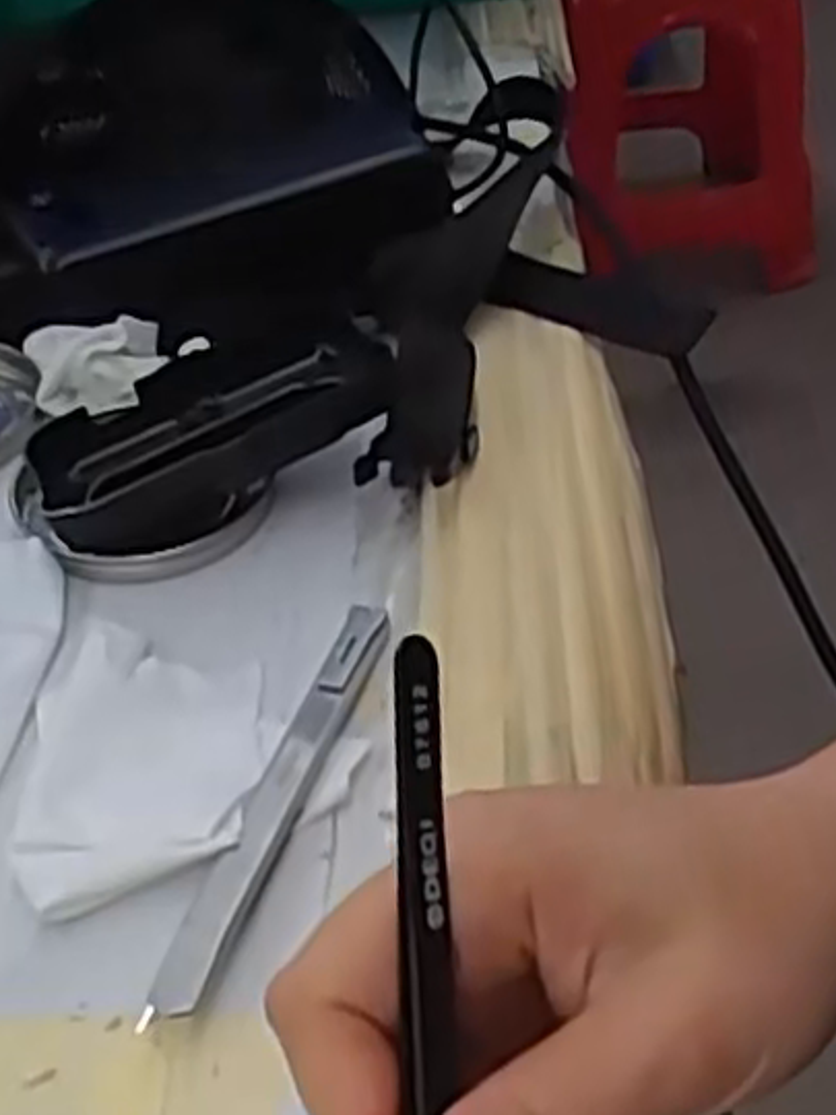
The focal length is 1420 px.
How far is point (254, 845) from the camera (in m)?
0.334
